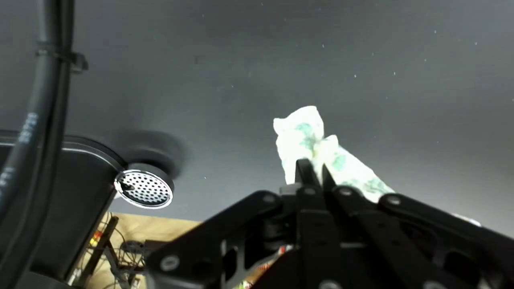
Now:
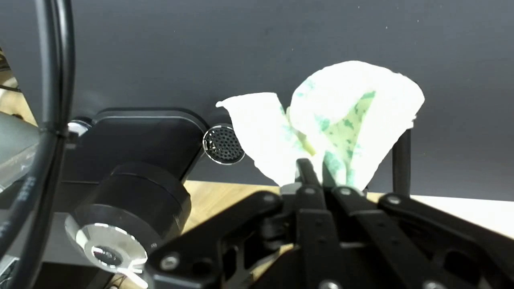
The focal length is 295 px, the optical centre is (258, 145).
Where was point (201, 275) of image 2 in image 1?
on the gripper
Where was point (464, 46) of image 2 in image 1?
[442, 107]
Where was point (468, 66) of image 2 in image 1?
[441, 127]
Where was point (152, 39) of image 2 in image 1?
[25, 51]
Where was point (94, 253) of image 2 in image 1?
out of view
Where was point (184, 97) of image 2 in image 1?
[85, 126]
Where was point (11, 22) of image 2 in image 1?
out of view
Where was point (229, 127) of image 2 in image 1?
[150, 169]
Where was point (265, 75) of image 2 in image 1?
[196, 112]
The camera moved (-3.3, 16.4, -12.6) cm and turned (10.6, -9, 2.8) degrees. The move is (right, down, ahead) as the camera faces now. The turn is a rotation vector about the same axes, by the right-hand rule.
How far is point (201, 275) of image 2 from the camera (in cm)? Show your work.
Match in image 1: it moves with the camera, so can't triangulate
Depth by eye ≈ 8.7 cm
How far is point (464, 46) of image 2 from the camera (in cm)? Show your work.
Match in image 1: (442, 107)
Lens distortion: small
With the camera's turn undone = (442, 107) rotated by (-10.6, 9, -2.8) degrees = (511, 149)
Disparity in y = 149 − 46 = 103 px
Pixels from centre = 149 − 145 = 4 px
Depth = (focal length × move down − pixels from centre × move ahead) / disparity = (295 × 16.4 − 4 × (-12.6)) / 103 = (4838 − (-50.4)) / 103 = 4888.4 / 103 = 47.5 cm
